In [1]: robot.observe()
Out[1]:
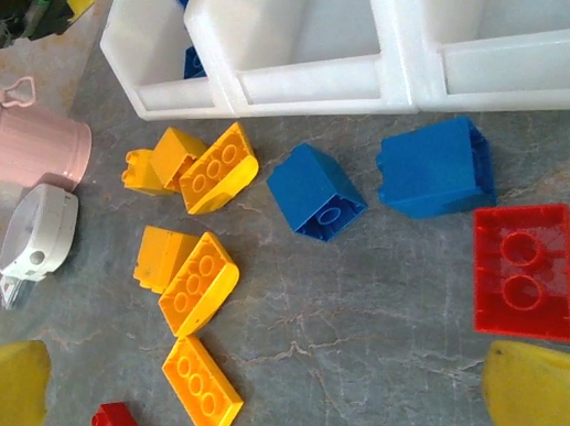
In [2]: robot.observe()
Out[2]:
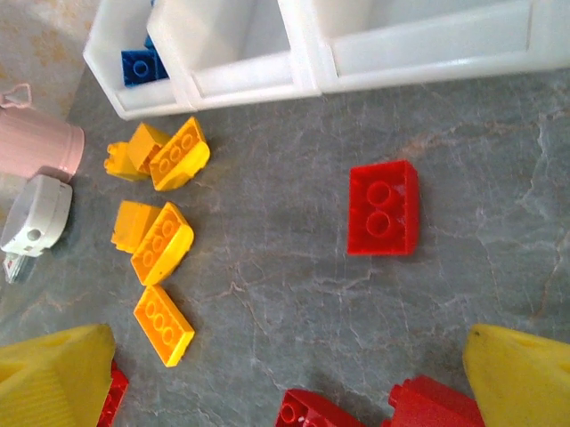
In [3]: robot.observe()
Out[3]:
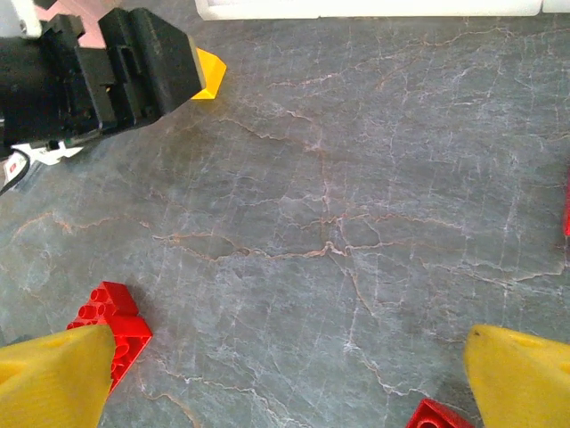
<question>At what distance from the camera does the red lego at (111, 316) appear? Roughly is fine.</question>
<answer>The camera is 236 millimetres from the red lego at (111, 316).</answer>
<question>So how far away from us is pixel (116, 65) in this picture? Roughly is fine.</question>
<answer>188 millimetres from the camera.</answer>
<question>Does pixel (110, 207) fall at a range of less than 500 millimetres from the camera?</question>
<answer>Yes</answer>
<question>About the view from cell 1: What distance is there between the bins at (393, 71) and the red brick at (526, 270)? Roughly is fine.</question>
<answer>approx 97 millimetres</answer>
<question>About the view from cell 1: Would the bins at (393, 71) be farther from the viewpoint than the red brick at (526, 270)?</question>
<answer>Yes</answer>
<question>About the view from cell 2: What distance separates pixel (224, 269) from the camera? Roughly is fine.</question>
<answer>263 millimetres or so.</answer>
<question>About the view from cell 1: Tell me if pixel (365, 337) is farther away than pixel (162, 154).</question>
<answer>No</answer>
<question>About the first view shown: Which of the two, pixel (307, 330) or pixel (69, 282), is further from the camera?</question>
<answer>Pixel (69, 282) is further.</answer>
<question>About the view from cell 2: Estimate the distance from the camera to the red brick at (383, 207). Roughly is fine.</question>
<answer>178 millimetres.</answer>
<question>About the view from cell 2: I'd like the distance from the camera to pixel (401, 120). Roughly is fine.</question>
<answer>Somewhere near 206 millimetres.</answer>
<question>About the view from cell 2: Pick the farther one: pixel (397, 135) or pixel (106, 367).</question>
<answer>pixel (397, 135)</answer>
